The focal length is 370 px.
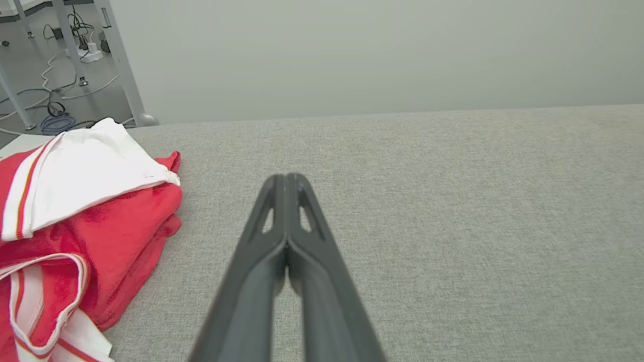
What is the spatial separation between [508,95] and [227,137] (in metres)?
0.544

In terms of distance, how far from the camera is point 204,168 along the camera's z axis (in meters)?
0.365

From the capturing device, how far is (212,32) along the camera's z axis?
1.966 feet

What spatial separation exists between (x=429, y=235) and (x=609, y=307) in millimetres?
115

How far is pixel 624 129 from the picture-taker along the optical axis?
0.431 metres

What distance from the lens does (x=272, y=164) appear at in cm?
36.7

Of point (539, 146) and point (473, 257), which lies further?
point (539, 146)

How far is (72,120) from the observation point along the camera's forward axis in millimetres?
1176

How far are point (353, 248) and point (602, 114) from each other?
1.253 feet

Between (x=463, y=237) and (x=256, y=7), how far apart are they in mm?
483

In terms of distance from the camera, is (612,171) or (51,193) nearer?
(51,193)

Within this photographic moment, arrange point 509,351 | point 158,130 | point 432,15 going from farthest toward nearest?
point 432,15, point 158,130, point 509,351

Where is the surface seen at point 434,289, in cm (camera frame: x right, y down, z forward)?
(7.5, 7.3, 26.2)

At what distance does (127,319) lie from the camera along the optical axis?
0.784 feet

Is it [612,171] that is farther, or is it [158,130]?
[158,130]

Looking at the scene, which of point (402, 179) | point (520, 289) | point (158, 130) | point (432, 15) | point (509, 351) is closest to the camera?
point (509, 351)

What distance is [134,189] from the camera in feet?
0.891

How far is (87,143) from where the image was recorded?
0.967 ft

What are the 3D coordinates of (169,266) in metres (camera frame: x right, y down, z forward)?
(-0.118, 0.067, 0.271)

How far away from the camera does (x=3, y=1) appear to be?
6.953 ft

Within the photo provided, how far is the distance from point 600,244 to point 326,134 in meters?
0.257

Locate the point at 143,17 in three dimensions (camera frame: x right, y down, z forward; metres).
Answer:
(-0.306, -0.283, 0.576)

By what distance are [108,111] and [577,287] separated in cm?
140.9
